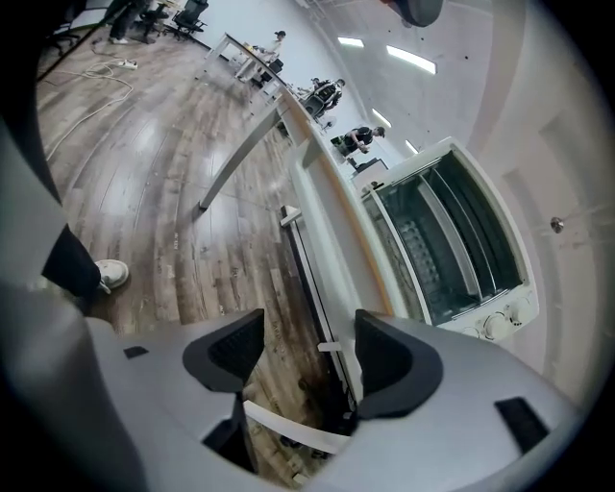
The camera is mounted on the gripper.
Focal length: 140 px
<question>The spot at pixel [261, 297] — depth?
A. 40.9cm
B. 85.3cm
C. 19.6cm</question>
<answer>B</answer>
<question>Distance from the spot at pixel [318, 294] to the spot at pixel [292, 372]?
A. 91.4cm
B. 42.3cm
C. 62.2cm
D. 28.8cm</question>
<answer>C</answer>
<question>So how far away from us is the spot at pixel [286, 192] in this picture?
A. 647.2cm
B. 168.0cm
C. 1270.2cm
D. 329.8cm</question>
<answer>B</answer>
